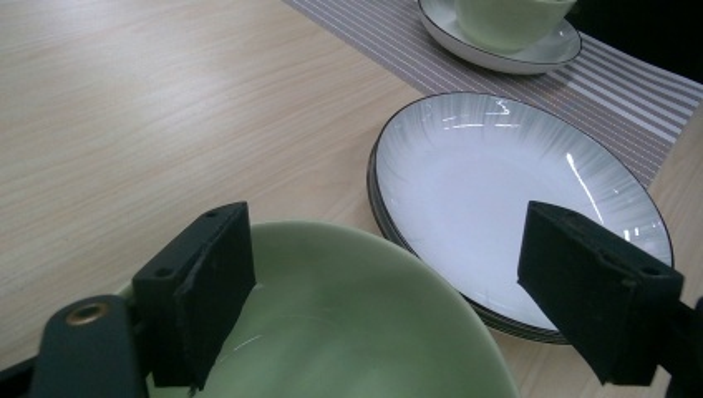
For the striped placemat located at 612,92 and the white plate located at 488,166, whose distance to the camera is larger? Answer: That's the striped placemat.
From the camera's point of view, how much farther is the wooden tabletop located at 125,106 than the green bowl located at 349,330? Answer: That's about 11.7 cm.
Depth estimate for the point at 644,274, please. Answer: 6.2 cm, roughly.
